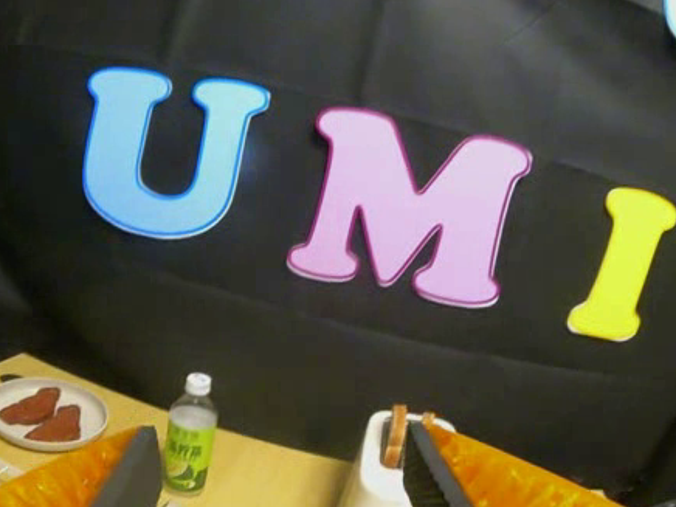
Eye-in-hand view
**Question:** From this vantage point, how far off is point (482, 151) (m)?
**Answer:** 0.821 m

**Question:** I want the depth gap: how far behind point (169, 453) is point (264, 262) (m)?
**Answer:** 0.270 m

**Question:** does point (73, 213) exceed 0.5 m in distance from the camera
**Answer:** yep

